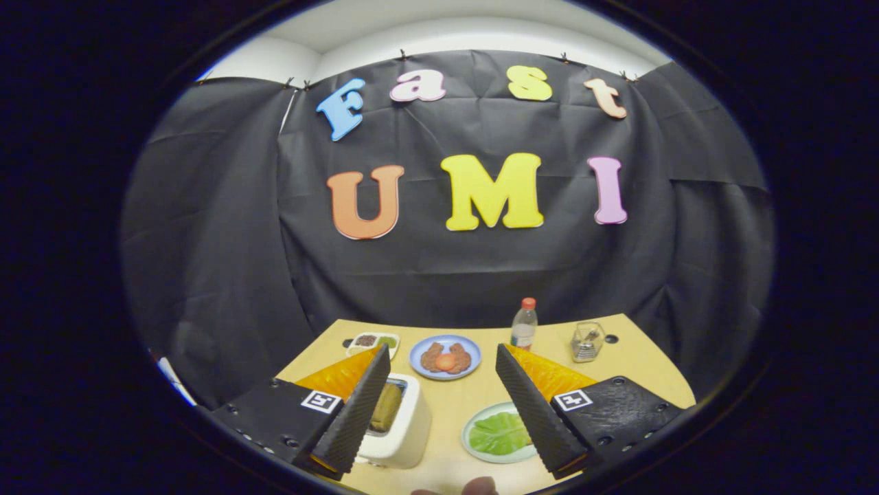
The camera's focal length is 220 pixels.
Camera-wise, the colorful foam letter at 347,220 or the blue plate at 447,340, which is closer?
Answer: the blue plate
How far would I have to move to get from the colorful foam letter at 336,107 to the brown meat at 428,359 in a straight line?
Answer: 119.4 centimeters
